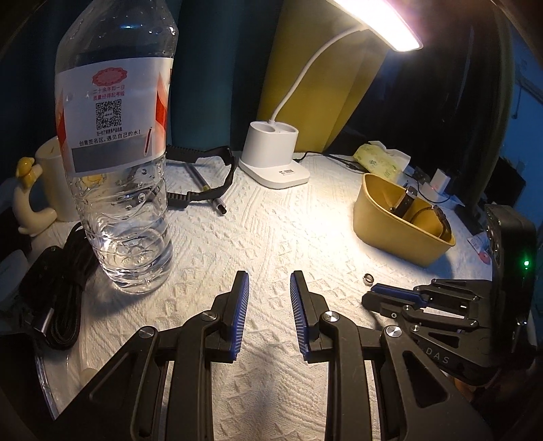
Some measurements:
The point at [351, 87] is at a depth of 34 centimeters.
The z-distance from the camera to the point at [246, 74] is 29 centimeters.
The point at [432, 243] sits 20 centimeters from the camera.
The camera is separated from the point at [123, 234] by 9 centimeters.
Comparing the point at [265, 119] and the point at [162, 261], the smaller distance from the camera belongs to the point at [162, 261].
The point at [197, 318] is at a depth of 8 centimeters.
